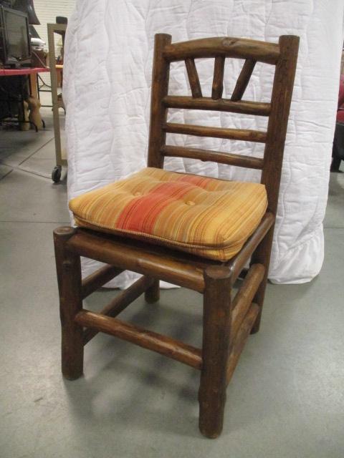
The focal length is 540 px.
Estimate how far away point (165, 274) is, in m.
1.279
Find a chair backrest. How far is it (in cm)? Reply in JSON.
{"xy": [219, 104], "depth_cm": 159.0}
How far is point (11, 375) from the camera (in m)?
1.569
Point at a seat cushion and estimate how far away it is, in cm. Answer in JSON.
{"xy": [175, 210], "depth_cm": 132.0}
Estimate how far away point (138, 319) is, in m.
1.853
